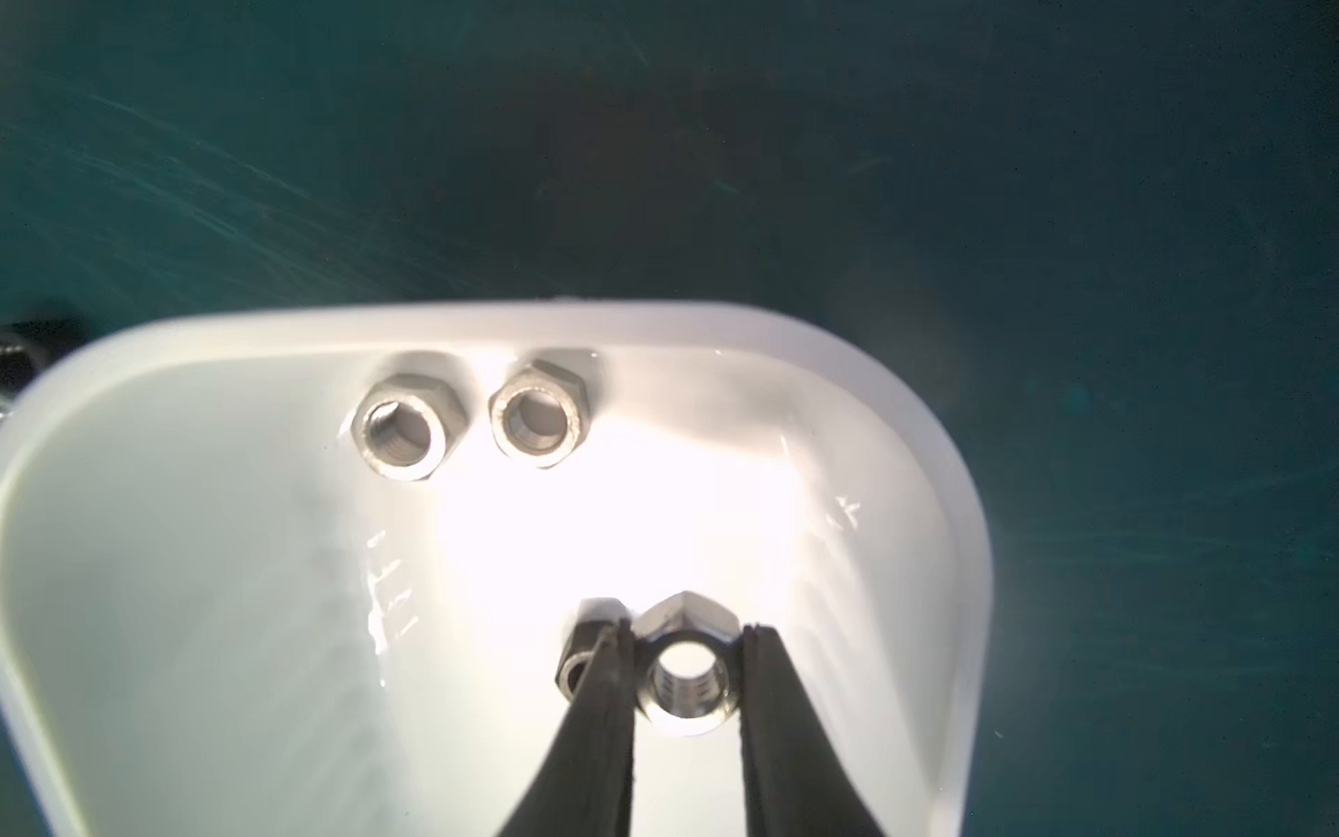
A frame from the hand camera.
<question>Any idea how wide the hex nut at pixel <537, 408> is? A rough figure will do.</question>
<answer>27 millimeters.</answer>
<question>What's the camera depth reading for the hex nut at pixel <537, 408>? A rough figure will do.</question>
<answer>125 millimeters.</answer>
